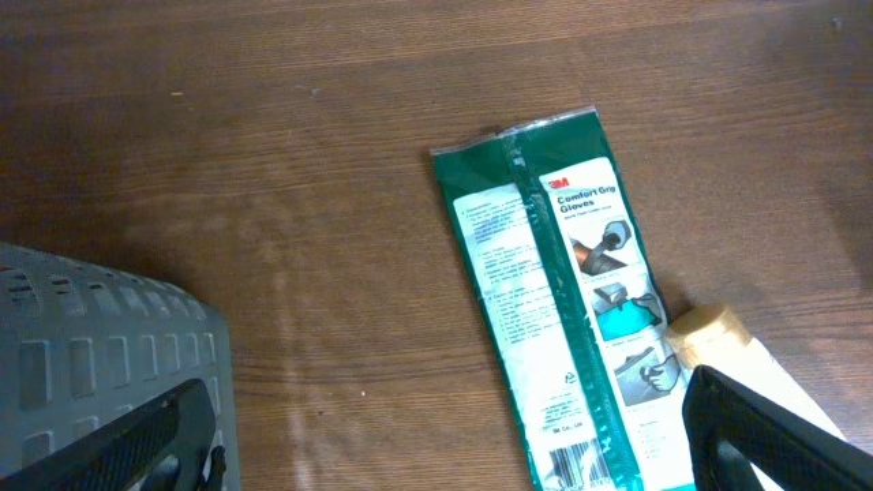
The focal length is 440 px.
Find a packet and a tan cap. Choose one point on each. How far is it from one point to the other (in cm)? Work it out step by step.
Packet: pixel (547, 232), depth ≈ 33.9 cm
Tan cap: pixel (707, 334), depth ≈ 29.4 cm
Difference in the image plane ≈ 11.9 cm
Depth difference = 33.9 - 29.4 = 4.5 cm
Straight-line distance = sqrt(difference in the image plane^2 + depth difference^2) = sqrt(11.9^2 + 4.5^2) = 12.7 cm
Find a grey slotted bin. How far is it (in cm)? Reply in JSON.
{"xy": [111, 334], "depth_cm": 21.6}
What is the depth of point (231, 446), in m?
0.335
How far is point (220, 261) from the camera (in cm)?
37.0
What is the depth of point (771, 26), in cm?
36.4
